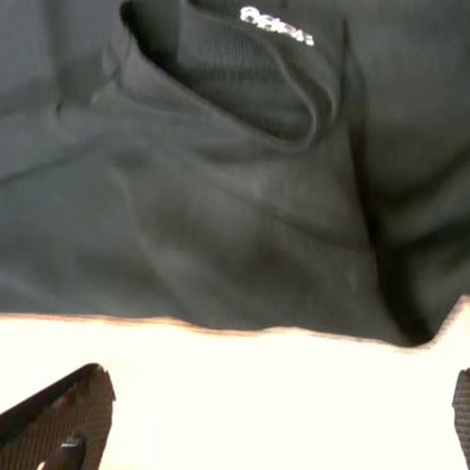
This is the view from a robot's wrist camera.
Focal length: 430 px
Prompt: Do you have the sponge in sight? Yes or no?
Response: no

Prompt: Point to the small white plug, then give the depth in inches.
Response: The camera can't see the small white plug from here.

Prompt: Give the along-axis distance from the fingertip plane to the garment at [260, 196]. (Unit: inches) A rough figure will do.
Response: 4 inches

